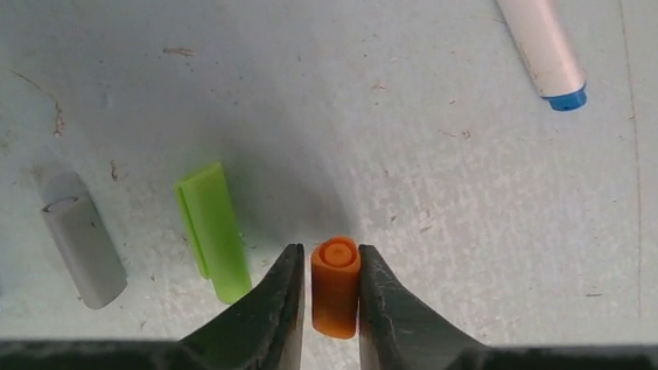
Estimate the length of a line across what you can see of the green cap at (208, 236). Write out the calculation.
Actual size ≈ 1.5 cm
Endpoints: (190, 241), (239, 228)
Size in pixels = √((239 − 190)² + (241 − 228)²) = 51 px
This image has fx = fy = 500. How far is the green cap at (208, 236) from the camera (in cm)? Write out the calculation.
Depth = focal length × actual size ÷ size in pixels = 500 × 1.5 ÷ 51 = 14.7 cm
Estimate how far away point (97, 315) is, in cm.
15.2
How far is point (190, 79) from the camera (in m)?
0.13
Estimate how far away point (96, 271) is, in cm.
13.9
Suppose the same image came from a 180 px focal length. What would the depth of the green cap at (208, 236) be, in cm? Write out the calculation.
Depth = focal length × actual size ÷ size in pixels = 180 × 1.5 ÷ 51 = 5.3 cm
